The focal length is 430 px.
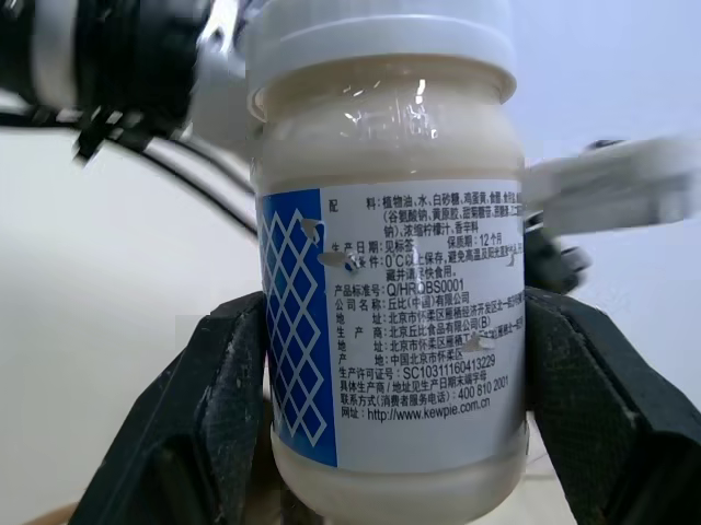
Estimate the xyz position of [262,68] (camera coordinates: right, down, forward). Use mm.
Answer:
(-15, -35, 77)

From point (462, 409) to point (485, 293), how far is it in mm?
20

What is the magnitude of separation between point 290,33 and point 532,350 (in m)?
0.073

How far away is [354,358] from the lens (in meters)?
0.072

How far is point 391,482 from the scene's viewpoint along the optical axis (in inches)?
2.92

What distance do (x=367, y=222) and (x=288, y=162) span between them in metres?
0.018

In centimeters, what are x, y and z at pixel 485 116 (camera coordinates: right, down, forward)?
(2.5, -2.5, 7.4)

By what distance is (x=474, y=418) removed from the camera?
0.245ft

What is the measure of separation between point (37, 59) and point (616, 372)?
192 mm

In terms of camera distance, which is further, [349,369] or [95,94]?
[95,94]

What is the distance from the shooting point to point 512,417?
7.9 cm

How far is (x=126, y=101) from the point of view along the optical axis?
164 millimetres

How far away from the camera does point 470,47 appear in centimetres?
7.0

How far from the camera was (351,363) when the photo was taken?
0.238 feet

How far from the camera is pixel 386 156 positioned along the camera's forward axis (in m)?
0.068

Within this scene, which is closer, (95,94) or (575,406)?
(575,406)

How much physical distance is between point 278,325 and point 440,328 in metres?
0.030

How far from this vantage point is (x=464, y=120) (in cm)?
7.1

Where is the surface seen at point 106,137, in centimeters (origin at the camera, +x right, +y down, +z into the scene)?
(-10.0, -5.3, 18.0)

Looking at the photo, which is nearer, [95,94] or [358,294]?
[358,294]
